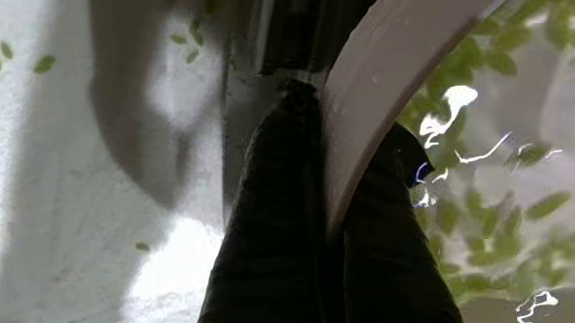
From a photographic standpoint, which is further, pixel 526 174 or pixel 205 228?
pixel 205 228

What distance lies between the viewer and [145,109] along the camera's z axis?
1.094 ft

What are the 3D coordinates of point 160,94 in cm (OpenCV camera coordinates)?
(-6.8, -3.6, 33.2)

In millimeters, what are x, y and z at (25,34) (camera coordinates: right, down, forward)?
(-123, -60, 289)

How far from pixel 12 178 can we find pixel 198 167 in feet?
0.334

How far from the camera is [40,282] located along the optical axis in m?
0.366

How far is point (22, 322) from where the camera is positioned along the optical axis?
37.7 centimetres

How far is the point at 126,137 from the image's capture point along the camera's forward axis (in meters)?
0.338

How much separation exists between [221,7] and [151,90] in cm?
5.7

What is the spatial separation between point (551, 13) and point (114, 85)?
0.763ft

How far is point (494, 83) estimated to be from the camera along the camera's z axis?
5.79 inches

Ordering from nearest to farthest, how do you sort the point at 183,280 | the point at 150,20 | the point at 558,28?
the point at 558,28 → the point at 150,20 → the point at 183,280

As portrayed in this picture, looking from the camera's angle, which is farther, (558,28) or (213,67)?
(213,67)

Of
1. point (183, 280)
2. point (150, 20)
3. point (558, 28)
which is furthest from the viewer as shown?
point (183, 280)

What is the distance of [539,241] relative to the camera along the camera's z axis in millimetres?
160

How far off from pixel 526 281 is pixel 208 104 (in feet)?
0.719

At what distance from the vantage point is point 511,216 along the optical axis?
0.521 feet

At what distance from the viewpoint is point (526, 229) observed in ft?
0.524

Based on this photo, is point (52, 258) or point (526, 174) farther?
point (52, 258)

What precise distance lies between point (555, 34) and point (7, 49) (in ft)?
0.800

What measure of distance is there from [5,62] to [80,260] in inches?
5.18

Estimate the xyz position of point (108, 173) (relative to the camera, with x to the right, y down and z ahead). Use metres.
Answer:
(-0.100, 0.006, 0.345)

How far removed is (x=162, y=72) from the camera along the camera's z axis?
32.6 cm
